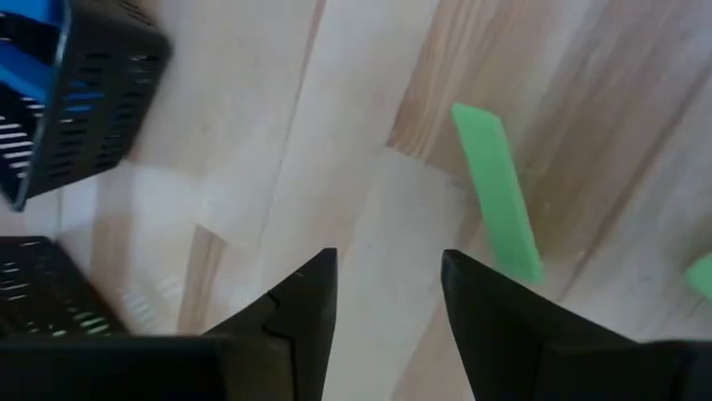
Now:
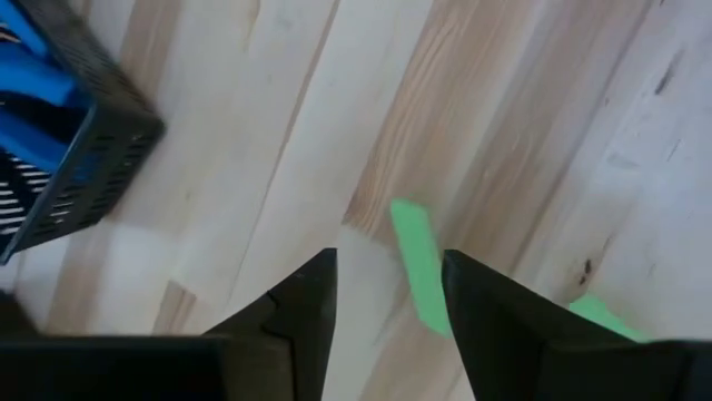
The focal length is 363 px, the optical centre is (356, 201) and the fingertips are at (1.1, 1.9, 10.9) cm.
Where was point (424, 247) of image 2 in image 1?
[499, 164]
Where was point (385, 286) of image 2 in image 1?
[445, 221]
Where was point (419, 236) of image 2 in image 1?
[493, 152]
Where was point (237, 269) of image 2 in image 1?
[266, 208]
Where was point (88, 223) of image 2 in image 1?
[107, 165]
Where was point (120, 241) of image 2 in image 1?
[143, 183]
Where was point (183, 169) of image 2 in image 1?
[196, 96]
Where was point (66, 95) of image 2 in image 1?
[49, 7]
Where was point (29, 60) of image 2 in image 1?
out of view
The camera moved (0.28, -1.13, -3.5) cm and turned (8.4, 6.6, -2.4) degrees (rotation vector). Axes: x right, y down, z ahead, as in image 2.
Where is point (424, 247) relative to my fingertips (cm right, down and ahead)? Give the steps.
In image 1: (499, 164)
Lens distortion: small
With the camera's turn undone = (499, 164) rotated by (-8.4, -6.6, 2.4) degrees = (452, 223)
Shift in x = 452 − 424 = 28 px
Pixels from centre = 452 − 356 = 96 px
Depth = (focal length × move right − pixels from centre × move ahead) / shift = (363 × 0.28 − 96 × (-3.5)) / 28 = (101.64 − (-336)) / 28 = 437.64 / 28 = 15.6 cm
Right of the camera = (x − centre x) × depth / focal length = (424 − 356) × 15.6 / 363 = 2.9 cm
Down from the camera = (y − centre y) × depth / focal length = (247 − 201) × 15.6 / 363 = 2.0 cm
Offset = (right, down, depth) − fingertips = (2.9, 2.0, 15.6) − (1.1, 1.9, 10.9) = (1.8, 0.1, 4.7) cm
Is that point where the fingertips would close? no
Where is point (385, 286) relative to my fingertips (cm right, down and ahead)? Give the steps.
In image 1: (445, 221)
Lens distortion: small
With the camera's turn undone = (445, 221) rotated by (-8.4, -6.6, 2.4) degrees = (401, 277)
Shift in x = 401 − 385 = 16 px
Pixels from centre = 401 − 356 = 45 px
Depth = (focal length × move right − pixels from centre × move ahead) / shift = (363 × 0.28 − 45 × (-3.5)) / 16 = (101.64 − (-157.5)) / 16 = 259.14 / 16 = 16.2 cm
Right of the camera = (x − centre x) × depth / focal length = (385 − 356) × 16.2 / 363 = 1.3 cm
Down from the camera = (y − centre y) × depth / focal length = (286 − 201) × 16.2 / 363 = 3.8 cm
Offset = (right, down, depth) − fingertips = (1.3, 3.8, 16.2) − (1.1, 1.9, 10.9) = (0.2, 1.9, 5.3) cm
Is that point where the fingertips would close? no
